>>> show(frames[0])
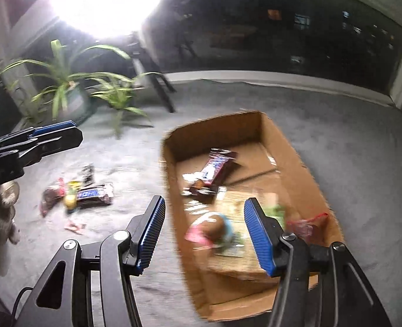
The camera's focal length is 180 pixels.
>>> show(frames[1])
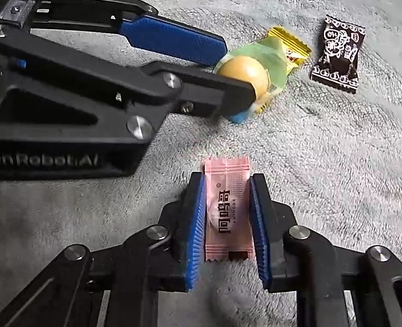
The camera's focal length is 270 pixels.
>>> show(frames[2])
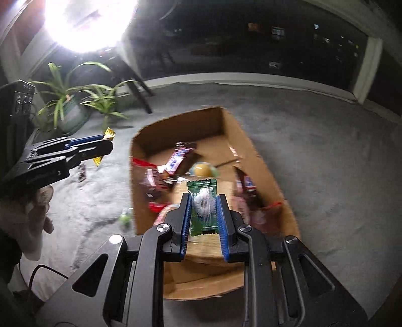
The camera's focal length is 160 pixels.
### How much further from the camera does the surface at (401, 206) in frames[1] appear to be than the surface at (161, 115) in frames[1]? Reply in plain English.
Around 3.1cm, I think.

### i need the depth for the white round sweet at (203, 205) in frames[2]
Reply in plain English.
11.9cm, roughly.

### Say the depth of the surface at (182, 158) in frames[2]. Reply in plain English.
About 24.8cm.

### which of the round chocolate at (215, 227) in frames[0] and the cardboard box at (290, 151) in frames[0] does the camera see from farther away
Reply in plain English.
The cardboard box, it's more distant.

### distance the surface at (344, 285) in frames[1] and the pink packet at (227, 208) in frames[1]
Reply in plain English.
Roughly 6.6cm.

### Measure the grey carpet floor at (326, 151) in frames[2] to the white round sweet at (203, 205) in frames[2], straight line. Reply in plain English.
They're about 30.5cm apart.

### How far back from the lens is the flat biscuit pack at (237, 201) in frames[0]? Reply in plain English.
Looks like 21.9cm.

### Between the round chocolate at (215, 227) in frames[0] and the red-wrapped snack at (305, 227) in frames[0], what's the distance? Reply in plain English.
About 10.6cm, straight-line.

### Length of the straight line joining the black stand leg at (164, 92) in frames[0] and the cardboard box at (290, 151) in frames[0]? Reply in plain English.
Best guess: 28.6cm.

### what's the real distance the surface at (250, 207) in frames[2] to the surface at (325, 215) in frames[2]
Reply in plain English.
Just about 14.8cm.

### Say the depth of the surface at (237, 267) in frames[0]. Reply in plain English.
Looks like 16.7cm.

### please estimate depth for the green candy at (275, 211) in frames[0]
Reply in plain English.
I'd say 19.8cm.

